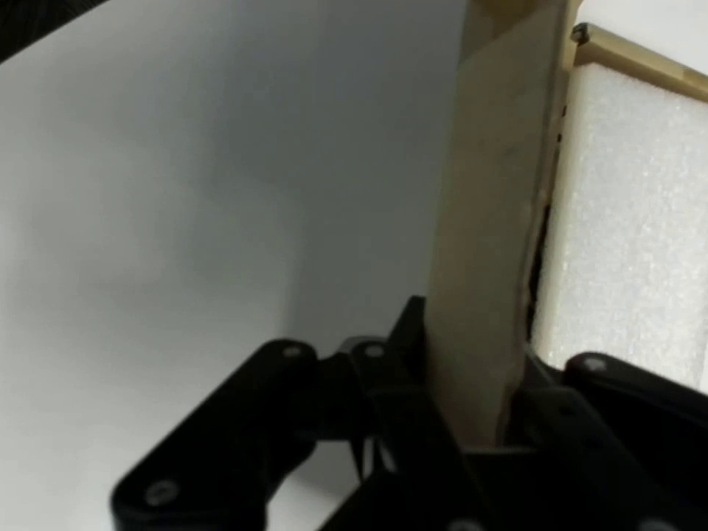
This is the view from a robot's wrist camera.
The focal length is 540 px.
What's the camera-distance offset of pixel (x=645, y=283) beyond pixel (x=451, y=369)? (in inches)
5.0
What's the camera-distance offset of the foam slab near (x=648, y=213) beyond pixel (x=22, y=74)? (in inches)
1.7
What distance is pixel (x=145, y=437) from the camera at? (in inches)
9.6
I want to know how far pixel (x=134, y=403) is from the camera. (in inches)
9.5
